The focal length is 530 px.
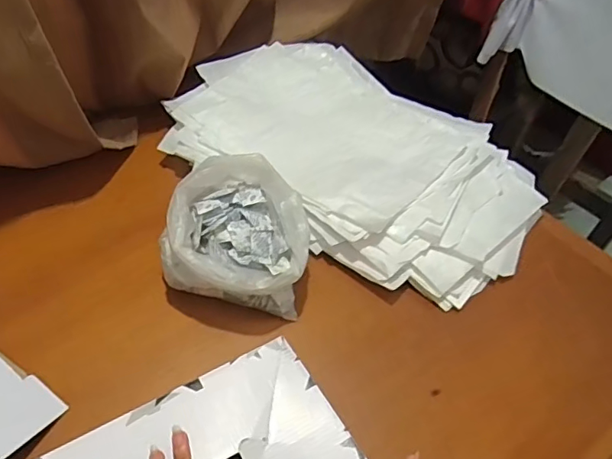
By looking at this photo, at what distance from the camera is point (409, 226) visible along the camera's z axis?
64.0 centimetres

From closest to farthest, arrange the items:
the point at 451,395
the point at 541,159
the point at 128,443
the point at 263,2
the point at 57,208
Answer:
the point at 128,443 → the point at 451,395 → the point at 57,208 → the point at 263,2 → the point at 541,159

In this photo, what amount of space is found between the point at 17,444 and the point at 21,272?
0.747 feet

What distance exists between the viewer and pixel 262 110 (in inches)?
29.70

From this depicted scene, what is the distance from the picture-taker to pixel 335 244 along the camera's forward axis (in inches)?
25.25

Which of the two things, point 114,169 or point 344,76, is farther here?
point 344,76

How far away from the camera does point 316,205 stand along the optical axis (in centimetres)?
64.9

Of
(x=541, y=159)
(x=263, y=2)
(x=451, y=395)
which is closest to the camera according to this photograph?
(x=451, y=395)

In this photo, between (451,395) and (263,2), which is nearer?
(451,395)

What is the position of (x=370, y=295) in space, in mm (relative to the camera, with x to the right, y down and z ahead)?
(73, 78, 629)

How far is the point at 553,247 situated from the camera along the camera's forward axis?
0.689 meters

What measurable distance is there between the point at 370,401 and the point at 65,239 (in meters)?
0.424

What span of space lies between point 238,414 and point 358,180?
344mm

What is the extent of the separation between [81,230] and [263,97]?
0.322 metres

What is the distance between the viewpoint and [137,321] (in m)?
0.597

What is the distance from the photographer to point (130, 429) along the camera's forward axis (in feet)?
1.345

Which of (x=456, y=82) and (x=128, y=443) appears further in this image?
(x=456, y=82)

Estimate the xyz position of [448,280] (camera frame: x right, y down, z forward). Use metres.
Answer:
(0.160, 0.059, 0.626)

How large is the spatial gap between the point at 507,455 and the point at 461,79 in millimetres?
1427

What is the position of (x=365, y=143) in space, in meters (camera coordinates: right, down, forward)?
(0.078, -0.116, 0.730)

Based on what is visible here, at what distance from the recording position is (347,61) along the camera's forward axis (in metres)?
0.834

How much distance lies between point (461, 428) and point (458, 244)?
0.207 m

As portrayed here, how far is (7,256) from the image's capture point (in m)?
0.621
